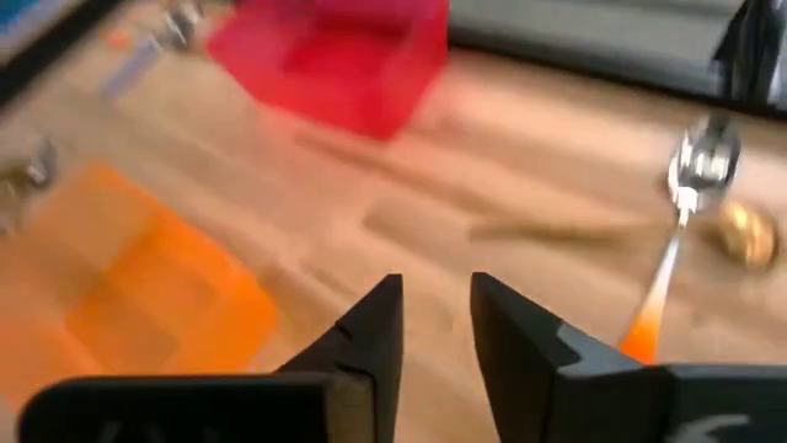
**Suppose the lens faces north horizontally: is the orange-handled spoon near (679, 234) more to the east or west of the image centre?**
east

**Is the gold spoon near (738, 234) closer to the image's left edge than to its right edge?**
no

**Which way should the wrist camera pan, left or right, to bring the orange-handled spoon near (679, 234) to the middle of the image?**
right

